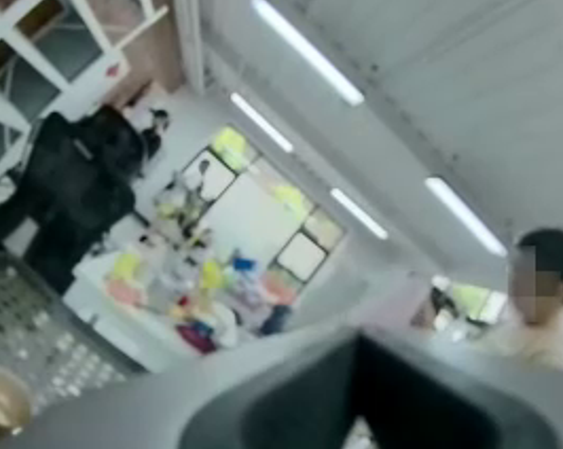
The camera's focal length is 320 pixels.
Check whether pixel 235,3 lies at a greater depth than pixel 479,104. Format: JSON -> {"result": true}
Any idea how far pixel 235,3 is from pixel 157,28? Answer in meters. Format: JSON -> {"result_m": 0.87}
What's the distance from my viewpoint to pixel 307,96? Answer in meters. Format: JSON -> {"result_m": 3.03}
